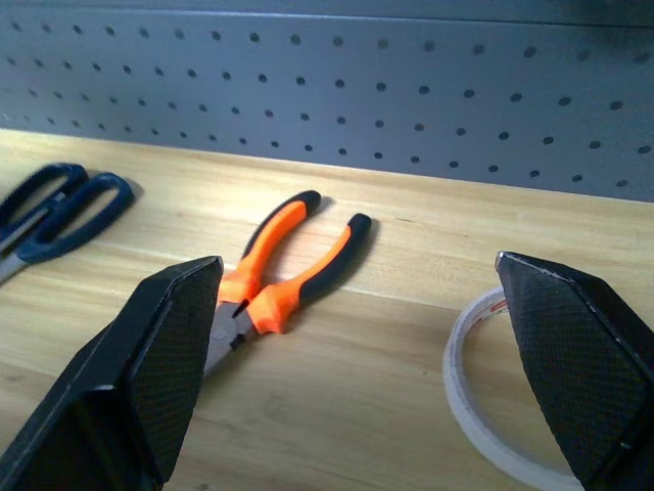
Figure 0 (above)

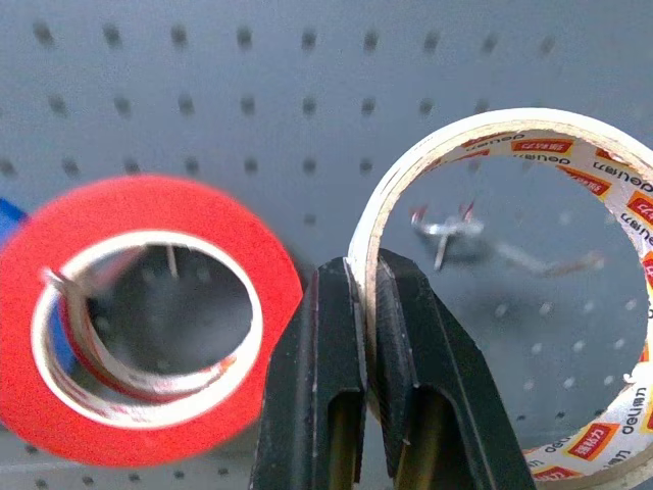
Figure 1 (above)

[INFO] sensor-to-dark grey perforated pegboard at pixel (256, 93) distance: 6.3 inches
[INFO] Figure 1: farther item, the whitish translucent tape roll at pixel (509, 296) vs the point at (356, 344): The whitish translucent tape roll at pixel (509, 296)
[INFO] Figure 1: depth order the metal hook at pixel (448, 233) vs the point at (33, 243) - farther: The metal hook at pixel (448, 233)
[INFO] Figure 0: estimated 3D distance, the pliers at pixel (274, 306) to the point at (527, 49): 7.3 inches
